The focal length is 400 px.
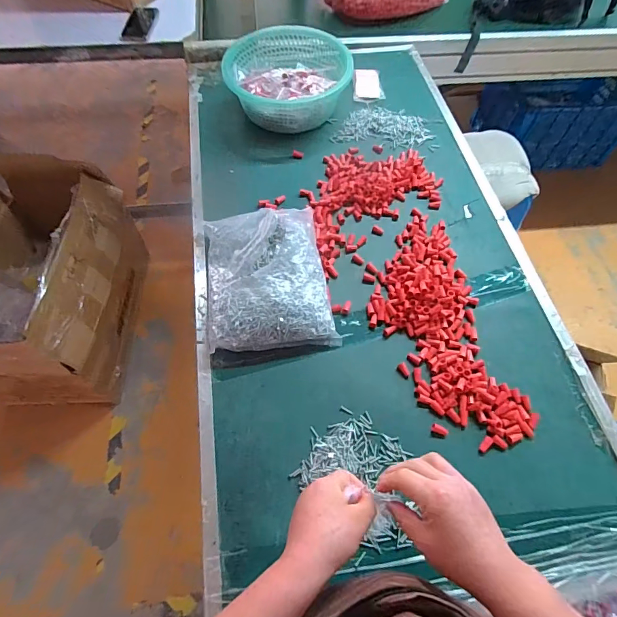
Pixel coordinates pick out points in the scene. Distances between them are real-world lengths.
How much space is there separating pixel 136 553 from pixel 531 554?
1096 millimetres

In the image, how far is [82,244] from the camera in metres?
1.125

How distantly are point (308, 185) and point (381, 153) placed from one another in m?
0.192

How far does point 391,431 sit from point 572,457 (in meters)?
0.256

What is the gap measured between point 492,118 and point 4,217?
6.749 feet

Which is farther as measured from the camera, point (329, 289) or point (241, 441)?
point (329, 289)

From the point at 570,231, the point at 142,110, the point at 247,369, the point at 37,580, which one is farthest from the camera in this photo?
the point at 142,110

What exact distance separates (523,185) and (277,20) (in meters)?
0.949

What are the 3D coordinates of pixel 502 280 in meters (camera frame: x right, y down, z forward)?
(0.346, -0.050, 0.707)

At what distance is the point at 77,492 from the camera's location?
1202 mm

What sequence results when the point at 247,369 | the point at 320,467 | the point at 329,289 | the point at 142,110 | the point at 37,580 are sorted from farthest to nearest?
the point at 142,110 > the point at 37,580 > the point at 329,289 > the point at 247,369 > the point at 320,467

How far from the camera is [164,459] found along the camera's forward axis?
1.275 meters

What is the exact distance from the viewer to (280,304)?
61.9cm

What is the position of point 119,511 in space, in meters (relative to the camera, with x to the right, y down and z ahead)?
(-0.572, 0.615, 1.204)

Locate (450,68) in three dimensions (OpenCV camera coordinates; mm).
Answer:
(394, -663, 1098)

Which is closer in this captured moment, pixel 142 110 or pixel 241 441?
pixel 241 441

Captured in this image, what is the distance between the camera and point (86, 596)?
1.094 metres

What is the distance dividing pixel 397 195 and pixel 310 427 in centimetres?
49.0

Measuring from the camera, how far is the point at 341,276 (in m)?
0.711

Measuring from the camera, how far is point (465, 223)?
0.773 m

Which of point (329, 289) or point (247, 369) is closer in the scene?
point (247, 369)

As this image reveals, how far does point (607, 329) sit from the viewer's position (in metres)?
1.547

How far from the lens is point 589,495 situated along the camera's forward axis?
54.2 centimetres
